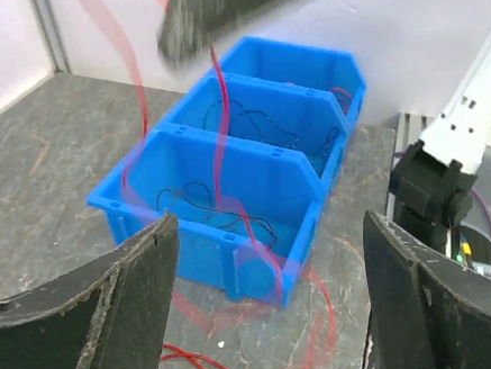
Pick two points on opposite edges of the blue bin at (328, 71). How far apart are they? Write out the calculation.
Actual span ≈ 24.0 cm
Opposite edges: (240, 41), (363, 97)
Span in the image = √((363 - 240)² + (97 - 41)²) = 135 px
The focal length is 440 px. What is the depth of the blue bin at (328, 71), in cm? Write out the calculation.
Distance = focal length · actual span / span in the image = 440 · 24.0 / 135 = 78.2 cm
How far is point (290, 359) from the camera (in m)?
0.464
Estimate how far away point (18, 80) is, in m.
0.870
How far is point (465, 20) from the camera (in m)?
0.690
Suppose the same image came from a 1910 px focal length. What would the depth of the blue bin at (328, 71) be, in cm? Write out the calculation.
Distance = focal length · actual span / span in the image = 1910 · 24.0 / 135 = 339.6 cm
